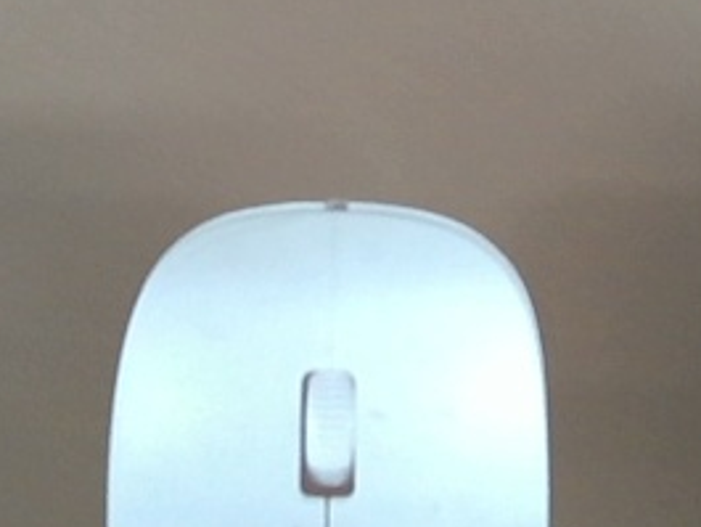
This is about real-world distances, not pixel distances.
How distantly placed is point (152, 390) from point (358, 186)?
0.133 metres

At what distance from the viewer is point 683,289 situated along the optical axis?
0.254m

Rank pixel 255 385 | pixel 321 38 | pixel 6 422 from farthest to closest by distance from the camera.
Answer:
1. pixel 6 422
2. pixel 321 38
3. pixel 255 385

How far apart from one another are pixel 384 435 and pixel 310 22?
0.475 ft

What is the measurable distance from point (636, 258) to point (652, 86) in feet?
0.140

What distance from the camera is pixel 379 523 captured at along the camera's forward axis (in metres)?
0.132

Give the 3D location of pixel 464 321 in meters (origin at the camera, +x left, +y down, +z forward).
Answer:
(-0.015, 0.007, 0.131)

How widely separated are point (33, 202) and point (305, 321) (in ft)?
0.519

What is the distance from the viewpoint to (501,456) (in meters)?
0.132

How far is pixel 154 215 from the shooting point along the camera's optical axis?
26.5 cm

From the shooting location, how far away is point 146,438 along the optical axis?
0.133m

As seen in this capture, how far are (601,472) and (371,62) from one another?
0.397ft

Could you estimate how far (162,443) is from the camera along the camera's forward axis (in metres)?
0.133

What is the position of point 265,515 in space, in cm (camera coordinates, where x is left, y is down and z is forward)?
(1.1, 3.2, 13.2)

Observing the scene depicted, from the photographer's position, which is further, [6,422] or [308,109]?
[6,422]

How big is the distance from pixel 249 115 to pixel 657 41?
0.101m

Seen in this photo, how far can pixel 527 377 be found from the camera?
5.20 inches

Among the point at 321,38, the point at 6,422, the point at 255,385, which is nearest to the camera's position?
the point at 255,385

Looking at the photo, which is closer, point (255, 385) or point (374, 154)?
point (255, 385)

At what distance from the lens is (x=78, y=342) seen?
0.902ft

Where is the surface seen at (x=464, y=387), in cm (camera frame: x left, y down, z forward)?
(-1.5, 1.6, 13.1)

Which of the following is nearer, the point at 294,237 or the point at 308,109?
the point at 294,237

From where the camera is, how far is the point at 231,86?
25.6cm
